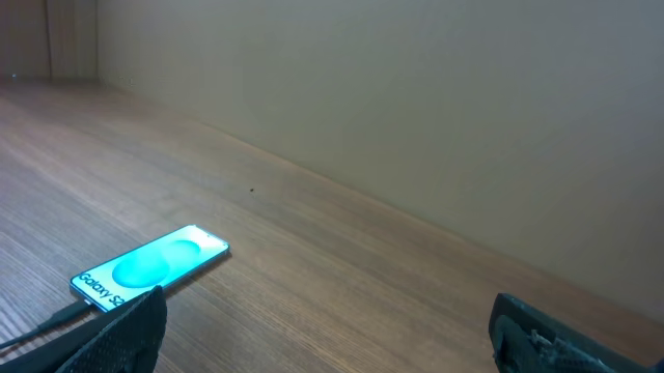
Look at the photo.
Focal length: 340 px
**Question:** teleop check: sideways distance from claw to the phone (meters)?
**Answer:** Something like 0.172 m to the left.

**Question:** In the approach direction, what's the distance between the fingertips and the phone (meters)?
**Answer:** Around 0.221 m forward.

